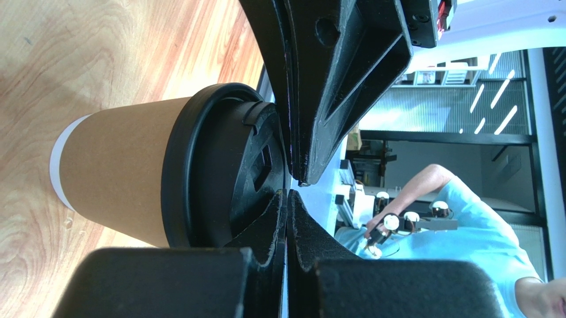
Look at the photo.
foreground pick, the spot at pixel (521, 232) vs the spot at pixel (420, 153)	the spot at pixel (521, 232)
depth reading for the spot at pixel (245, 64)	0.31 metres
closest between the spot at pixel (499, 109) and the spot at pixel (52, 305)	the spot at pixel (52, 305)
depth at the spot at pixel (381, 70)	0.14 metres
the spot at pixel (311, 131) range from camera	0.12 metres
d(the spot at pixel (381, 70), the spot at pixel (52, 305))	0.20 metres
